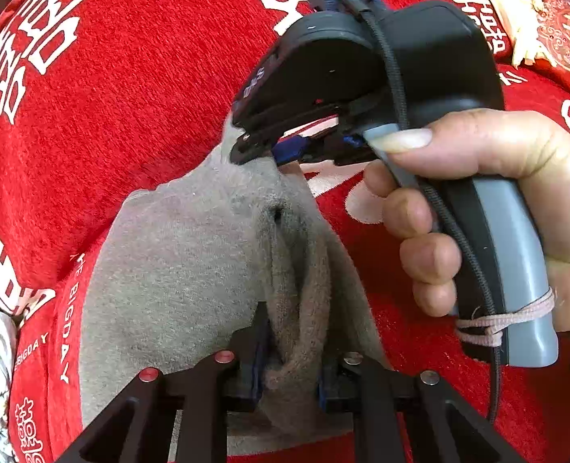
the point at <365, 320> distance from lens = 3.9 inches
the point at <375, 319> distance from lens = 4.5 inches
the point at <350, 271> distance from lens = 4.3 inches
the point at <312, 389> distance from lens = 2.9 inches
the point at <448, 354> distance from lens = 3.5 inches
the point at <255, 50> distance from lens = 9.1 inches
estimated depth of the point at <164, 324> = 4.5 inches
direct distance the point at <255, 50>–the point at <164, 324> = 11.2 inches
